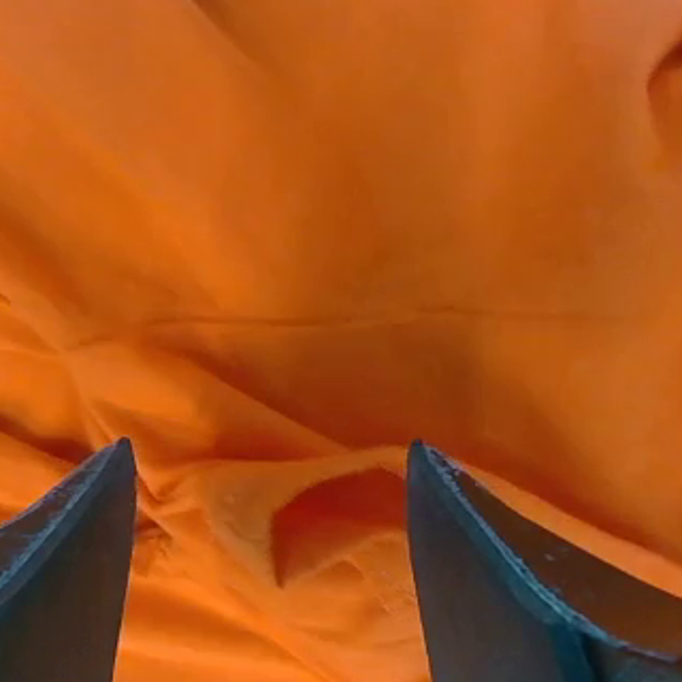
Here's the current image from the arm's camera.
How much farther forward along the gripper's axis is the orange cloth near 7,163 than the fingertips in inches? Answer in a sentence.
Answer:
Measured along the approach axis, the fingertips are short of the orange cloth near 7,163 by 2.7 in.
From the wrist camera view, is the orange cloth near 7,163 on the gripper's left side?
Answer:
yep
